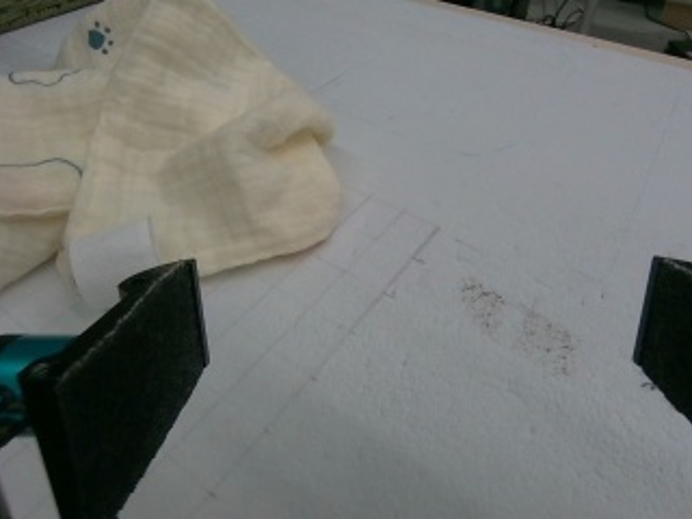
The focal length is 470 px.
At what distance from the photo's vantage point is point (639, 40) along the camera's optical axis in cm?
196.0

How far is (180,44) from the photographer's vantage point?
215mm

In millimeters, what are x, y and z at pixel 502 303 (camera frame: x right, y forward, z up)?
(64, 189, -18)

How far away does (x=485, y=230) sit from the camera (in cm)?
21.9

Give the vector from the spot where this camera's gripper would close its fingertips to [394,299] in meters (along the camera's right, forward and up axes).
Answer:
(0.006, 0.080, -0.010)

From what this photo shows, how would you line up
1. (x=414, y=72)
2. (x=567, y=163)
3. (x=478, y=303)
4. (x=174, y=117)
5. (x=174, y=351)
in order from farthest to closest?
(x=414, y=72), (x=567, y=163), (x=174, y=117), (x=478, y=303), (x=174, y=351)

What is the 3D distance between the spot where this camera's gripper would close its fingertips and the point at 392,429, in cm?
6.6

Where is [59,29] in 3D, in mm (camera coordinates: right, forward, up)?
(-233, 393, 188)

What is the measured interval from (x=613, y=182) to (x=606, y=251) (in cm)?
5.6

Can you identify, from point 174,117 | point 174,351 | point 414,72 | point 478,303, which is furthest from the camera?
point 414,72

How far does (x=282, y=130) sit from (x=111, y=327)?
0.159 meters

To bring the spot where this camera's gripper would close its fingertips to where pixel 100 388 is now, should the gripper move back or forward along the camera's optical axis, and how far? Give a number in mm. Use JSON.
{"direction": "back", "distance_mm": 48}

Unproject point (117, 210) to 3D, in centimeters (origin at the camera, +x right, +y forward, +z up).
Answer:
(-9.4, 19.8, 2.0)

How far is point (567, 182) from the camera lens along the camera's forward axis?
243 millimetres

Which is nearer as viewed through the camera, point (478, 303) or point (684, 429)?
point (684, 429)

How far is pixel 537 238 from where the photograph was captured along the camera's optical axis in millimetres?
215

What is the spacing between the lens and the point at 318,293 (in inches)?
7.69

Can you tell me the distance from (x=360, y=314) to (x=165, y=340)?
0.114 m

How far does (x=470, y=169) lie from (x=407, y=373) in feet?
0.429

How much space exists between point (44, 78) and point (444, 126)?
0.670 ft

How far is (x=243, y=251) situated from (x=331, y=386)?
73 millimetres

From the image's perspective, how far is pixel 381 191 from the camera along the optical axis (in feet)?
0.788

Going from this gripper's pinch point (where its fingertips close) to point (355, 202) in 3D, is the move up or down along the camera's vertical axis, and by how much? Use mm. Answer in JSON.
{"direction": "up", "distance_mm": 35}

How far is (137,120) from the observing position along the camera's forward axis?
0.208 meters

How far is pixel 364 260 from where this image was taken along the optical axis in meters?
0.207

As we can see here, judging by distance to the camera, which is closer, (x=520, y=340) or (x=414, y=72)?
(x=520, y=340)

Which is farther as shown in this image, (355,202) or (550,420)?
(355,202)
